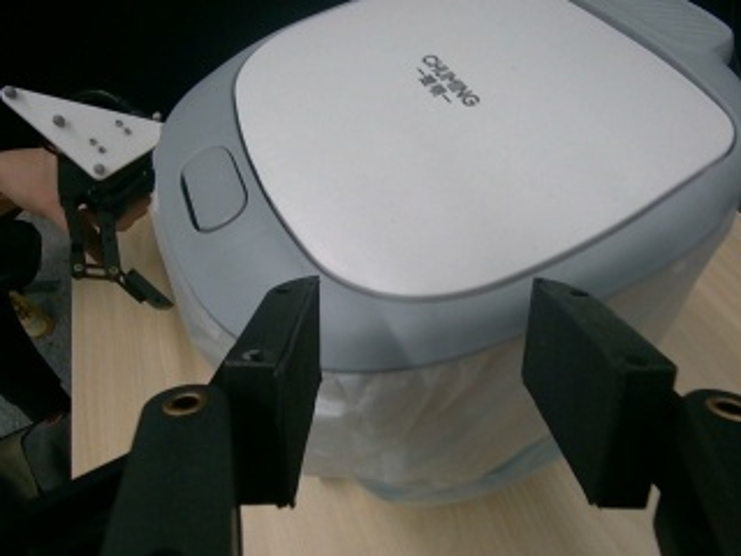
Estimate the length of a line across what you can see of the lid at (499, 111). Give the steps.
Actual size ≈ 14.4 cm
Opposite edges: (274, 204), (649, 50)
Size in the image = sqrt((649 - 274)^2 + (204 - 50)^2) = 405 px
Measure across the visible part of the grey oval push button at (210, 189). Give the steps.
Actual size ≈ 2.0 cm
Opposite edges: (186, 198), (239, 180)
Size in the image = sqrt((239 - 186)^2 + (198 - 180)^2) = 56 px
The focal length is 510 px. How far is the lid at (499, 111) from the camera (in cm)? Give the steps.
Distance = focal length * actual size / size in the image = 510 * 14.4 / 405 = 18.1 cm
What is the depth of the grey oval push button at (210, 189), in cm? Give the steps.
Distance = focal length * actual size / size in the image = 510 * 2.0 / 56 = 18.2 cm
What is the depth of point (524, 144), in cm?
16.0
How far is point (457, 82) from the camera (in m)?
0.184
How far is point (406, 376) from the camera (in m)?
0.139
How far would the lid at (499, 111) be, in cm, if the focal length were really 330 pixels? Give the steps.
Distance = focal length * actual size / size in the image = 330 * 14.4 / 405 = 11.7 cm
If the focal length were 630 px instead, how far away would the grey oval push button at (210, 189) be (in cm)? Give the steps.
Distance = focal length * actual size / size in the image = 630 * 2.0 / 56 = 22.5 cm
